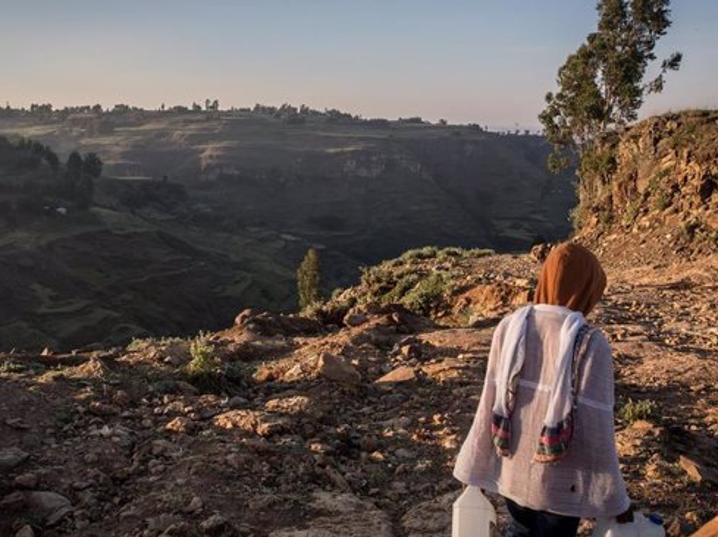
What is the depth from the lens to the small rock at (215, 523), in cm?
397.5
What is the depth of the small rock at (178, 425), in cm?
561.1
